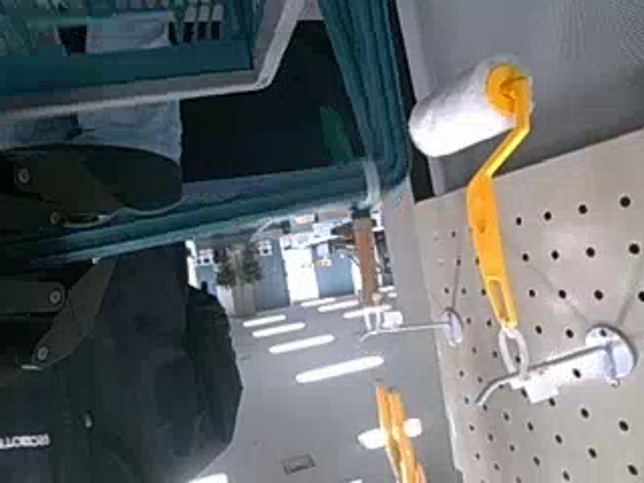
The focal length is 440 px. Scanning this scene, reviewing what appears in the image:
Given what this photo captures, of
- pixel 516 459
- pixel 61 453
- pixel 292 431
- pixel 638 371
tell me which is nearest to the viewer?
pixel 638 371

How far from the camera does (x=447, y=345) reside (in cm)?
47.1

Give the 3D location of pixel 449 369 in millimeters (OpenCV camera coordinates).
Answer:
(137, 138, 472)

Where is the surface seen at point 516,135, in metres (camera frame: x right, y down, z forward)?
(0.103, -0.056, 0.235)

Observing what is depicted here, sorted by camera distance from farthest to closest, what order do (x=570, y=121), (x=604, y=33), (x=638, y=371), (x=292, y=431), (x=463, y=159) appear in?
(x=292, y=431)
(x=463, y=159)
(x=570, y=121)
(x=604, y=33)
(x=638, y=371)

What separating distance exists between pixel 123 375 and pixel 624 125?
72.8 cm

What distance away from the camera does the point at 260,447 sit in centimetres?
361.9

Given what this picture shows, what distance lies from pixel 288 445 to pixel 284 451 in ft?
0.193

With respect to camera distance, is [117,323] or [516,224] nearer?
[516,224]

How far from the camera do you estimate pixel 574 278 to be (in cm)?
30.9

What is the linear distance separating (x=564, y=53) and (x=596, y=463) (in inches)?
11.87

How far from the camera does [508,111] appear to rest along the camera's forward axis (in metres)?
0.240

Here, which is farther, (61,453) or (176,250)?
(176,250)

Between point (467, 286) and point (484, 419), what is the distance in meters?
0.133

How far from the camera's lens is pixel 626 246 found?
0.890 feet

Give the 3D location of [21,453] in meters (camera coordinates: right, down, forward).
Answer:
(-0.500, 0.353, 0.697)

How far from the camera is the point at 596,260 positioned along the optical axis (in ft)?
0.957

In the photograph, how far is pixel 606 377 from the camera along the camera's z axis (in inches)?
11.47

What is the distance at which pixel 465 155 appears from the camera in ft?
1.505

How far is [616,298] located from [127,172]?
71.4 centimetres

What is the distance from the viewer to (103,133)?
74.2 cm

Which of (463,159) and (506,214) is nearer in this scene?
(506,214)

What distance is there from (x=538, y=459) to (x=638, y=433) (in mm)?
112
